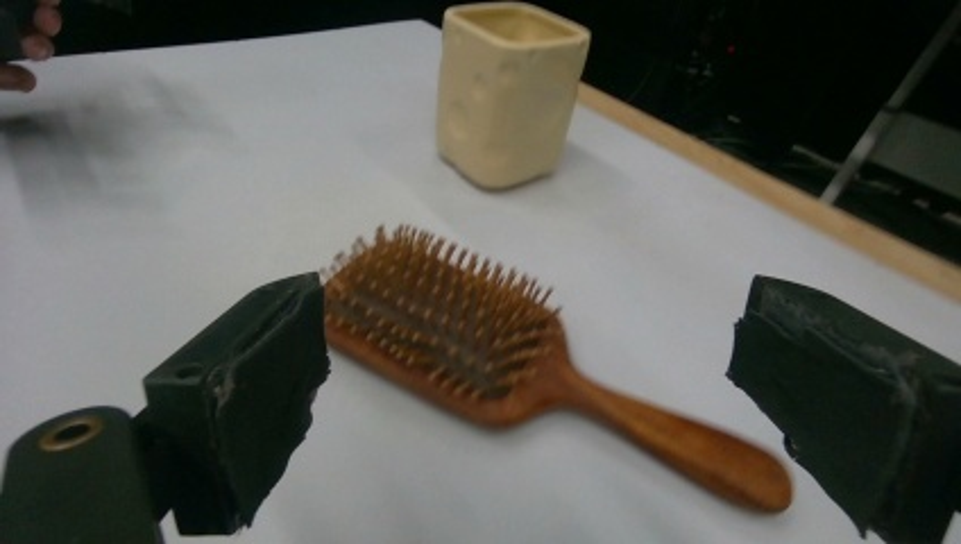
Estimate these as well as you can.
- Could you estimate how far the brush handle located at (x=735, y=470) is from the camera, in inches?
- 8.3 in.
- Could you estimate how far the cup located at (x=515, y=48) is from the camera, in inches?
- 11.8 in.
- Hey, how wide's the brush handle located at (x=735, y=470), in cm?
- 2.2 cm.
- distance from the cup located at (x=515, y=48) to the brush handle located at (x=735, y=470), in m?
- 0.255 m.
